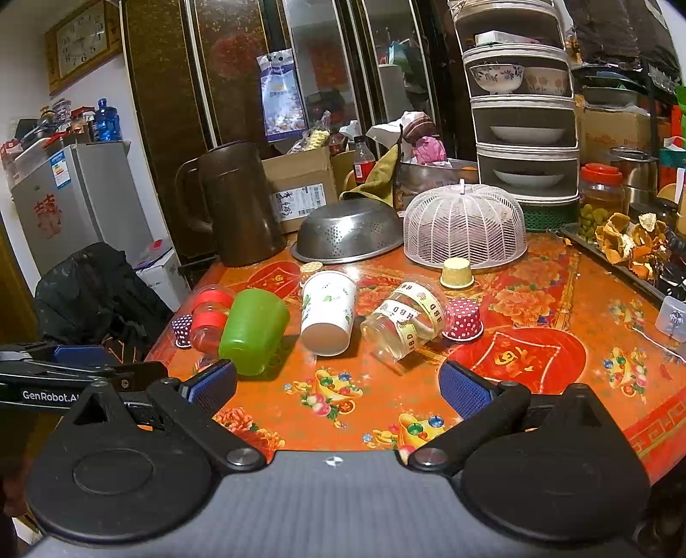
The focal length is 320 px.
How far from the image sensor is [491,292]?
0.379 meters

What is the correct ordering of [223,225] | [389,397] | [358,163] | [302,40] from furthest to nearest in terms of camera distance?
[302,40], [358,163], [223,225], [389,397]

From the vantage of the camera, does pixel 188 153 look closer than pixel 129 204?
Yes

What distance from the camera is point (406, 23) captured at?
2.971ft

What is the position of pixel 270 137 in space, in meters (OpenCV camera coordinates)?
(-0.238, -0.519, 1.014)

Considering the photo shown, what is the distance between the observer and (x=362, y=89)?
1.045 metres

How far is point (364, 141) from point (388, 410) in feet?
2.160

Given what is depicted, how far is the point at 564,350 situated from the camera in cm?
26.1

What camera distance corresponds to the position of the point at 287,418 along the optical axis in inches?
10.72

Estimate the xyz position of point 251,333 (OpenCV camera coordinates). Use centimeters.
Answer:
(-8.8, 4.7, 31.2)

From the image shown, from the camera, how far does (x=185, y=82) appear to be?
0.927m

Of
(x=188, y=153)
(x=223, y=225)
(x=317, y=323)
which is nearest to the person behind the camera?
(x=317, y=323)

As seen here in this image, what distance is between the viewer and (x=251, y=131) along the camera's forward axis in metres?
1.058

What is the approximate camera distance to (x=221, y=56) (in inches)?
35.62

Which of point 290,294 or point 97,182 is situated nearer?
point 290,294

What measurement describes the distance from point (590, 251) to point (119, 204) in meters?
1.807

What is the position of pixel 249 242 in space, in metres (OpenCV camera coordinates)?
(-0.180, -0.089, 0.626)

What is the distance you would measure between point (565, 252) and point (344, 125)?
92.2 cm

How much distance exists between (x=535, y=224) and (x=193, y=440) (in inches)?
24.18

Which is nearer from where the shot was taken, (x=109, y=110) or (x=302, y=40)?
(x=302, y=40)

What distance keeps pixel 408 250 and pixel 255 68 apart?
0.961 m

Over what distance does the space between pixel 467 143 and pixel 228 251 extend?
102.8 centimetres

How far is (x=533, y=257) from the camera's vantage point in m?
0.434
